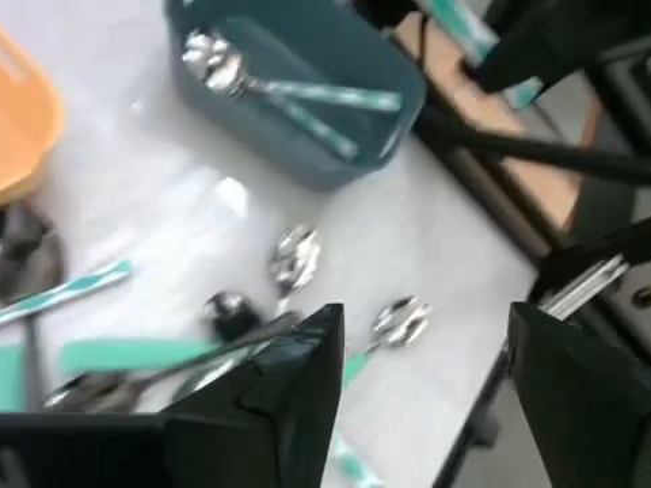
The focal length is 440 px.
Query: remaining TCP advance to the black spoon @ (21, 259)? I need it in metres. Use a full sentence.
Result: In the gripper's forward direction, the gap from the tips to the black spoon @ (21, 259) measures 0.153 metres.
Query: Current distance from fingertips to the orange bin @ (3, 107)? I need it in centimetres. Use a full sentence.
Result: The distance from the fingertips to the orange bin @ (3, 107) is 34.0 centimetres.
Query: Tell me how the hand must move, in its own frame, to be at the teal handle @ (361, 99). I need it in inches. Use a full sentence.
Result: The hand-frame displacement from the fingertips to the teal handle @ (361, 99) is 1.2 inches to the left, 1.8 inches up and 13.1 inches forward.
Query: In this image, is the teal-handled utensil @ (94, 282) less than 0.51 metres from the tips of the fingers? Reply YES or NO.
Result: YES
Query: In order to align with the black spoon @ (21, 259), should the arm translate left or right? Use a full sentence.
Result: In the photo, the black spoon @ (21, 259) is found to the left of the gripper.
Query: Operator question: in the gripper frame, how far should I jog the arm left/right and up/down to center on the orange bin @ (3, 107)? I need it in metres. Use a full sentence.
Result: The alignment correction needed for the orange bin @ (3, 107) in the tool frame is 0.265 metres to the left and 0.044 metres up.
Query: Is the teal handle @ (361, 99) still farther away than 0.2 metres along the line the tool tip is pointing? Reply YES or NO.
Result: YES
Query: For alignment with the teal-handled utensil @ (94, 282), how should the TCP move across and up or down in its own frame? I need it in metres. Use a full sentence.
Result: The sideways and vertical offset from the gripper's axis to the teal-handled utensil @ (94, 282) is 0.205 metres to the left and 0.067 metres down.
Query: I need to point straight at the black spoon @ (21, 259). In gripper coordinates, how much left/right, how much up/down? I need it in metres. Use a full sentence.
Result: To center the black spoon @ (21, 259) on the tool axis, the gripper moves 0.235 metres to the left and 0.044 metres down.
